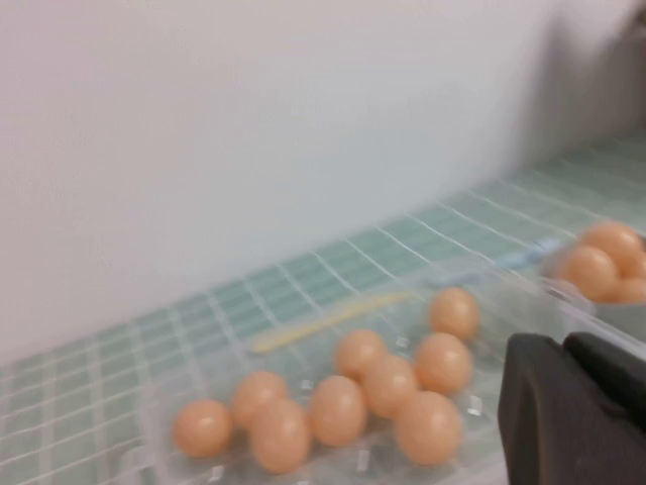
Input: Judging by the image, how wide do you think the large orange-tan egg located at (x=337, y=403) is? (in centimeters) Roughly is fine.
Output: 4 cm.
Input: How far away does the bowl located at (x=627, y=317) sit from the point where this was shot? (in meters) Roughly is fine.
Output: 0.44 m.
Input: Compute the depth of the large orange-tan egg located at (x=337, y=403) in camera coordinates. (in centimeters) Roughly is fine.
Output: 43 cm.
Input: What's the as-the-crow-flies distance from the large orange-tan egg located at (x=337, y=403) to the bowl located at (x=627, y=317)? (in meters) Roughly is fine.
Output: 0.21 m.
